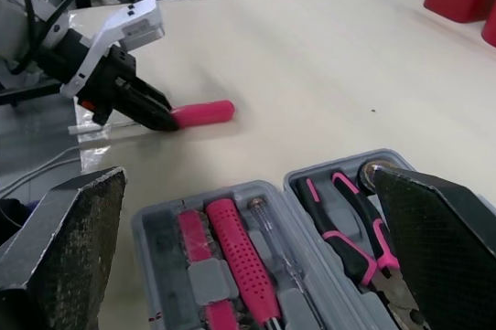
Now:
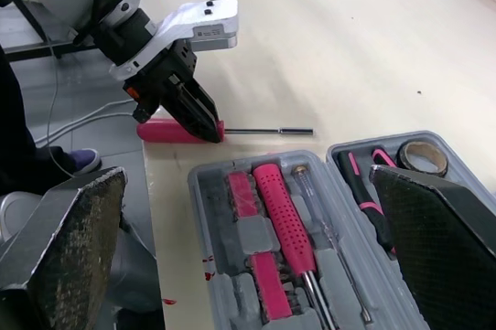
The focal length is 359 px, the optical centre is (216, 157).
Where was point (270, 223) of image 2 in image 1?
[226, 266]
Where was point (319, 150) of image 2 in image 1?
[275, 179]
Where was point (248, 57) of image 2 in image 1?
[197, 88]
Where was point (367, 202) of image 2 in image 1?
[330, 231]
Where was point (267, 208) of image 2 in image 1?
[223, 249]
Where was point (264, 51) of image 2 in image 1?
[214, 81]
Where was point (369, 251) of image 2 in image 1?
[337, 287]
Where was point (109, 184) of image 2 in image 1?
on the gripper
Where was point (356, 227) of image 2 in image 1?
[320, 260]
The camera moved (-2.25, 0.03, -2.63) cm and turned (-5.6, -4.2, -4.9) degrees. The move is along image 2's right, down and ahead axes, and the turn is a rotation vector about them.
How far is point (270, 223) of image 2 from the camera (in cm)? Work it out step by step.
Match in image 1: (226, 266)
Lens distortion: small
Corrected for the turn = (226, 266) rotated by (5.6, 4.2, 4.9) degrees = (244, 231)
Shift in x = 244 - 270 = -26 px
Pixels from centre = 244 - 216 = 28 px
Depth = (focal length * move right - pixels from centre * move ahead) / shift = (359 * (-2.25) - 28 * (-2.63)) / (-26) = (-807.75 - (-73.64)) / (-26) = -734.11 / (-26) = 28.2 cm
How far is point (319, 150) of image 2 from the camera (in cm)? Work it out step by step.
Match in image 1: (275, 179)
Lens distortion: small
Corrected for the turn = (275, 179) rotated by (5.6, 4.2, 4.9) degrees = (302, 150)
Shift in x = 302 - 319 = -17 px
Pixels from centre = 302 - 216 = 86 px
Depth = (focal length * move right - pixels from centre * move ahead) / shift = (359 * (-2.25) - 86 * (-2.63)) / (-17) = (-807.75 - (-226.18)) / (-17) = -581.57 / (-17) = 34.2 cm
